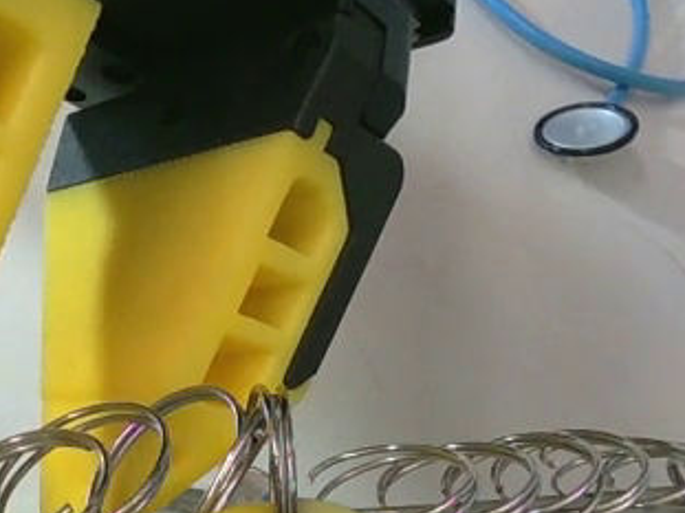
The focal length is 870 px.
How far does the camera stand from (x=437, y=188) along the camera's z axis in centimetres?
37.4

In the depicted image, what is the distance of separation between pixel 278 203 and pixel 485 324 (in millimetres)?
230

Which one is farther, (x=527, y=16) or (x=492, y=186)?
(x=527, y=16)

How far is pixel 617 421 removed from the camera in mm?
335

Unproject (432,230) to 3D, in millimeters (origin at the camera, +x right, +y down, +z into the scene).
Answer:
(36, -11, 359)

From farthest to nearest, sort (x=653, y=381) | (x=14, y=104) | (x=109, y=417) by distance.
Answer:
(x=653, y=381) > (x=109, y=417) > (x=14, y=104)

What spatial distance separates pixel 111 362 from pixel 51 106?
4.7 centimetres

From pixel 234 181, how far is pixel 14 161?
0.038 meters

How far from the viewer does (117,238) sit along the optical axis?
0.135 meters

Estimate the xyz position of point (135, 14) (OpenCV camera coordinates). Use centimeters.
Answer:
(-3.2, -3.7, 13.0)

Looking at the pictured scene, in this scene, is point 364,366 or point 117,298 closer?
point 117,298

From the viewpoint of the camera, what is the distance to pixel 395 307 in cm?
33.1

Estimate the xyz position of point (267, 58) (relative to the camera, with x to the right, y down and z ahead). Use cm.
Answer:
(-1.1, -3.0, 12.9)

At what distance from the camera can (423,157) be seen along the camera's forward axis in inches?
15.06

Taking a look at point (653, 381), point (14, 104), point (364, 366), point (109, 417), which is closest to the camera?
point (14, 104)

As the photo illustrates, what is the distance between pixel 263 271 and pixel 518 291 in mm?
246

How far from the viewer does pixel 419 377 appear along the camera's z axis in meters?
0.317

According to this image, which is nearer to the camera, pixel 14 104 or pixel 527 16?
pixel 14 104

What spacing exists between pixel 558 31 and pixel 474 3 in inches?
1.90

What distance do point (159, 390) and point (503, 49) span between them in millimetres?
366

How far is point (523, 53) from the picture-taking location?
17.64 inches

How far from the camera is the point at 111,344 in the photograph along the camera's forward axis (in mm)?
127

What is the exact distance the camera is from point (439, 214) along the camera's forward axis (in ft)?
1.199
